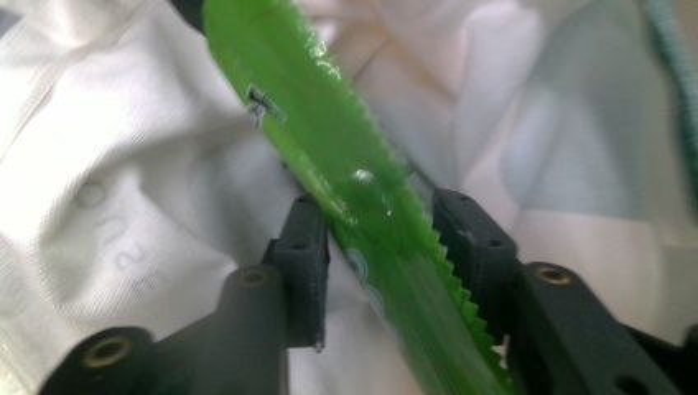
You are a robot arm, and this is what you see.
the point at (364, 142) camera depth = 83 mm
nearer to lens (the point at (218, 260) / the packet at (330, 140)) = The packet at (330, 140)
z offset the point at (170, 132) from the point at (311, 249) = 45 mm
the point at (442, 310) camera range = 74 mm
estimated depth of the point at (185, 219) = 120 mm
depth reading for the point at (196, 303) = 121 mm
Euclidean distance the packet at (330, 140) to the point at (364, 142) = 8 mm
point-to-point distance the point at (218, 260)–the point at (442, 310) = 79 mm
